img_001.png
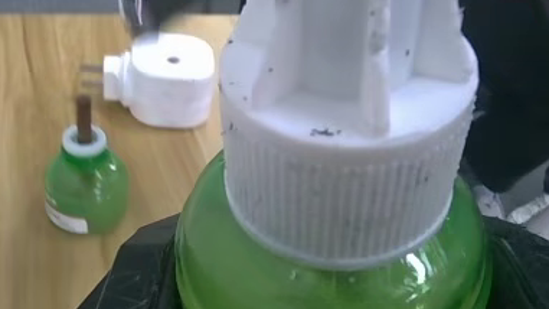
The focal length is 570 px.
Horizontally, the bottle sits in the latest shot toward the left.
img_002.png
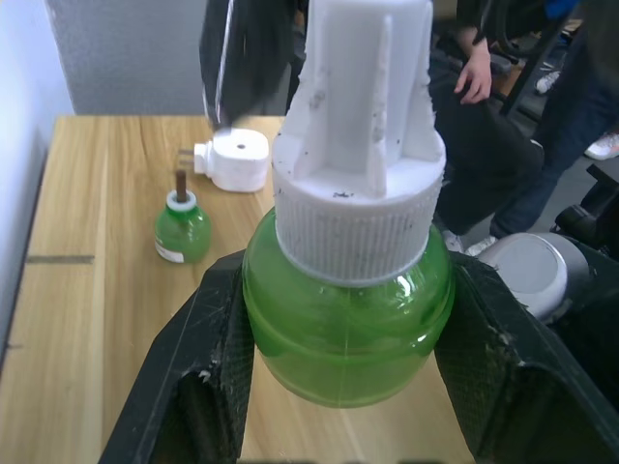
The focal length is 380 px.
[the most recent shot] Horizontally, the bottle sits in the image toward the left.
